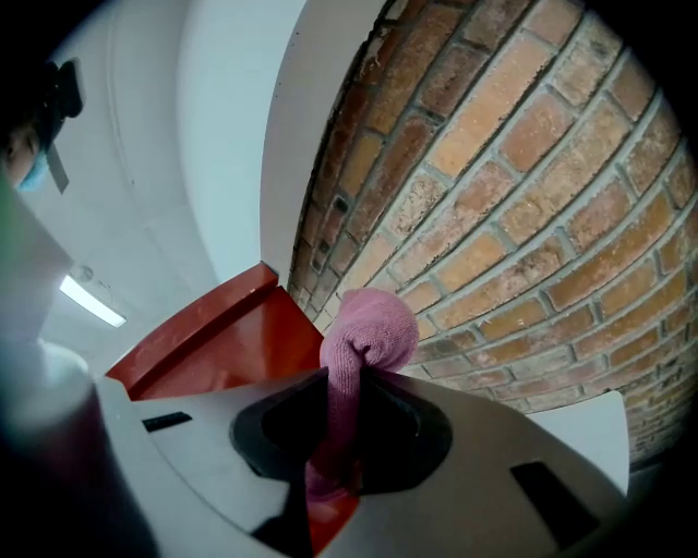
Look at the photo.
**Estimate depth: the red box at [236, 338]. Report lengths in centimeters. Digits only.**
10.6

**Depth estimate for the pink cloth, please. Report lengths in centimeters. Digits only.**
9.7

**For this image, determine the depth of point [227, 338]. Report lengths in centimeters. Digits only.**
10.3

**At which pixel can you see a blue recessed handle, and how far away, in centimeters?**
No blue recessed handle in this image.

**What depth would a depth sensor at the camera report for point [259, 203]? Report lengths in centimeters. Digits only.**
22.6

